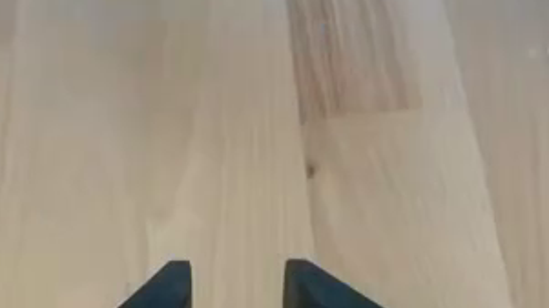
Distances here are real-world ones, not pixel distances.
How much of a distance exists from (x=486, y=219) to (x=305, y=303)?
9.2cm

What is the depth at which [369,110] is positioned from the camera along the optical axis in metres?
0.180

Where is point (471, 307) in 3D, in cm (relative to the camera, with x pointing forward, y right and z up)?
(15.8, 4.9, -3.9)

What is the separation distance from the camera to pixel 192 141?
178mm

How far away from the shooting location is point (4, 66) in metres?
0.192

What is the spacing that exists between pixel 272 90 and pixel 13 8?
99 millimetres

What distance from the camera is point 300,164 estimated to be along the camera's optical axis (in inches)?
6.85

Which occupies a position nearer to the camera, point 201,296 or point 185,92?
point 201,296

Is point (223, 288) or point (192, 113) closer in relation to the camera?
point (223, 288)

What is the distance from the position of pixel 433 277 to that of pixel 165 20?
11.4 centimetres

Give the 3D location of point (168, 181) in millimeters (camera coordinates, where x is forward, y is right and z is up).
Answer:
(173, -32, -8)

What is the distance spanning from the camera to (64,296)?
0.161 m

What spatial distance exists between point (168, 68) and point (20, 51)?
54 mm

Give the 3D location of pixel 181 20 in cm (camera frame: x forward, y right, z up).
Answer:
(19.5, -3.1, 4.4)

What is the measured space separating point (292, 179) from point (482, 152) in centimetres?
5.2

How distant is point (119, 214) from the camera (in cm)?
17.0

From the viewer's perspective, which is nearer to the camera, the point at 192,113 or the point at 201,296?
the point at 201,296

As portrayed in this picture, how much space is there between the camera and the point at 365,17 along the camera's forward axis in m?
0.192

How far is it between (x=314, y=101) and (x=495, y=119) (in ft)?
0.164

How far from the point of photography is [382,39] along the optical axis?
0.189 m

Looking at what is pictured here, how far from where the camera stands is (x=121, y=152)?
0.178 metres
